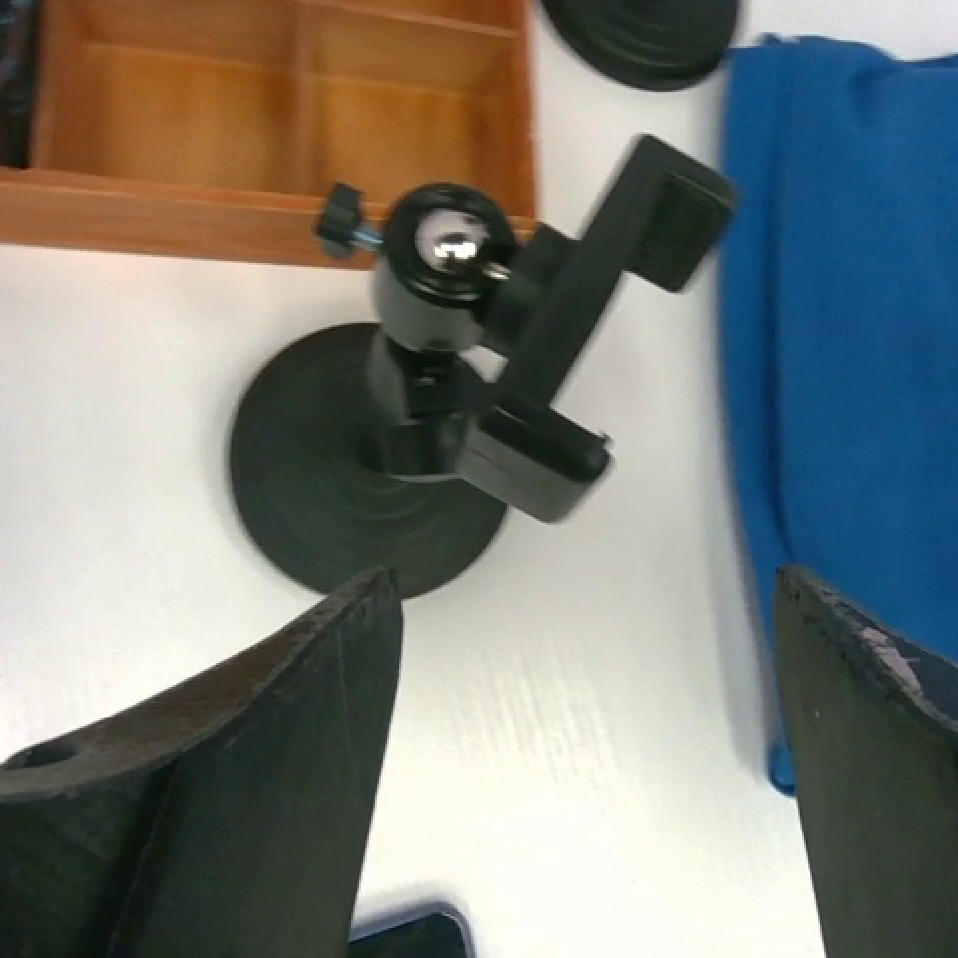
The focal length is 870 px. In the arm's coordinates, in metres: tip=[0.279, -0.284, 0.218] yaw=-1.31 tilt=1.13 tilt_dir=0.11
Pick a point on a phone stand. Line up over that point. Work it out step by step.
Phone stand: at (426, 382)
Spot straight below the gripper: (429, 642)
Error right in the image ≈ -0.022 m
Error up in the image ≈ 0.053 m
Image right, in the arm's axes = (cos(yaw), sin(yaw)) = (cos(-1.31), sin(-1.31)) = (0.258, -0.966)
Image up, in the arm's axes = (-sin(yaw), cos(yaw)) = (0.966, 0.258)
Move = error right · image right + error up · image up = -0.022 · (0.258, -0.966) + 0.053 · (0.966, 0.258) = (0.046, 0.035) m
Goal = tip + move = (0.279, -0.284) + (0.046, 0.035) = (0.325, -0.249) m
Distance to move = √(0.046² + 0.035²) = 0.058 m
Lined up before moving (within 0.02 m)? 0.058 ≥ 0.02, so no
